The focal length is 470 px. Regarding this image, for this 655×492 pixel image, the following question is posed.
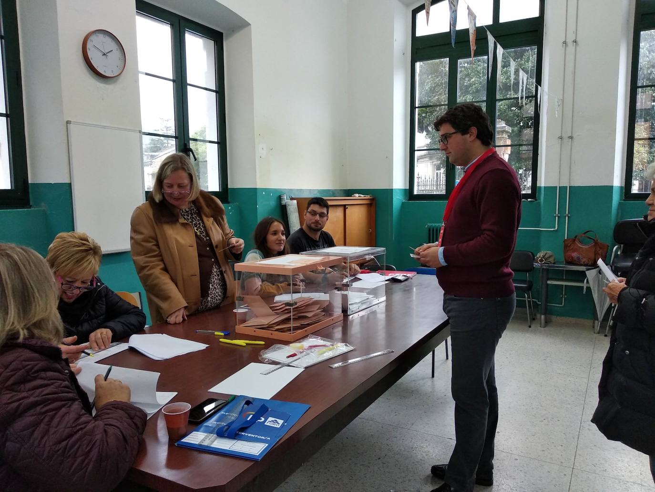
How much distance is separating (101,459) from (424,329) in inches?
53.9

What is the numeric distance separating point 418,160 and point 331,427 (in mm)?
5146

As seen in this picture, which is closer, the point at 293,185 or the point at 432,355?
the point at 432,355

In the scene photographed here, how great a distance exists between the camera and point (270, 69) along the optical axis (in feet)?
15.3

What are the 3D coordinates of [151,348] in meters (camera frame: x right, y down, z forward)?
(-0.64, 0.37, 1.70)

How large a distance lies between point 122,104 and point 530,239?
14.0 ft

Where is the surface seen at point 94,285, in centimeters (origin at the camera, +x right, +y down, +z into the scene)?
(-92, 16, 184)

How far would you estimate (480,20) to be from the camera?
5418 mm

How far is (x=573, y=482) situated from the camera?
7.20 feet

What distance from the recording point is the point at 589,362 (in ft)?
12.3

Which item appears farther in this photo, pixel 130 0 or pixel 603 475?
pixel 130 0

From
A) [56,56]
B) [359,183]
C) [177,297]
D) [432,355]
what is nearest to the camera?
[177,297]

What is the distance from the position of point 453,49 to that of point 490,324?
472 centimetres

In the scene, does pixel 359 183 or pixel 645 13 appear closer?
pixel 645 13

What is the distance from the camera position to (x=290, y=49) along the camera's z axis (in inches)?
195

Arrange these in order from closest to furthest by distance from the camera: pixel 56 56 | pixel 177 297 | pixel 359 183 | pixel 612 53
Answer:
pixel 177 297 → pixel 56 56 → pixel 612 53 → pixel 359 183

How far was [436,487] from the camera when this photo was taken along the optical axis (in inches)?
84.7

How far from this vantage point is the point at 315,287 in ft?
6.91

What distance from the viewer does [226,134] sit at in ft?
15.0

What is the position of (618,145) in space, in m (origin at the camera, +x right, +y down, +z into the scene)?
(2.86, -0.98, 4.62)

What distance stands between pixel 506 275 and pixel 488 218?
0.25m

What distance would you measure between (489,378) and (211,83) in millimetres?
3715

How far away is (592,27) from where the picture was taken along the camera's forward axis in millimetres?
4492
